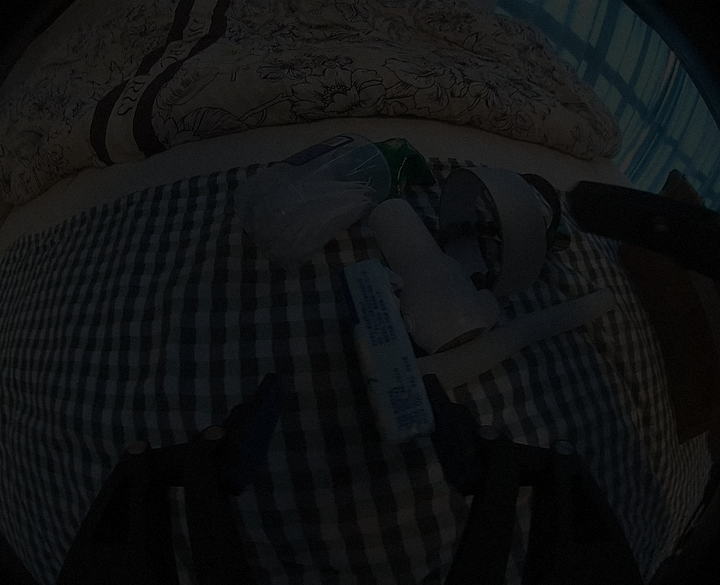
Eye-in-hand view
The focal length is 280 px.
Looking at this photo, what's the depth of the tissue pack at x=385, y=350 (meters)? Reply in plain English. Approximately 0.101 m.
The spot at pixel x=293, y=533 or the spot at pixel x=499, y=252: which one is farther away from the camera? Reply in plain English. the spot at pixel x=499, y=252
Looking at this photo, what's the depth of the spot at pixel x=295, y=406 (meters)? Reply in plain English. The camera is 0.128 m from the spot at pixel x=295, y=406.
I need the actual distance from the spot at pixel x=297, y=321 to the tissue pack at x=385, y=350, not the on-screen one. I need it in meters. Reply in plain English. Close to 0.066 m.
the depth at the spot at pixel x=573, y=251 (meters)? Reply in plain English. Depth: 0.194 m.
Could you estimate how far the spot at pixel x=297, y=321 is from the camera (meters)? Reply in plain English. The depth is 0.151 m.
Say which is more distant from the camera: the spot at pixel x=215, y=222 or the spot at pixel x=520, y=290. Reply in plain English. The spot at pixel x=215, y=222 is the farther one.
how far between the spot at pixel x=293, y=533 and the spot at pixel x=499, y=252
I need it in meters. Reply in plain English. Straight line: 0.223 m.
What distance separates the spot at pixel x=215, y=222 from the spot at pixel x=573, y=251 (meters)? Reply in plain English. Close to 0.312 m.
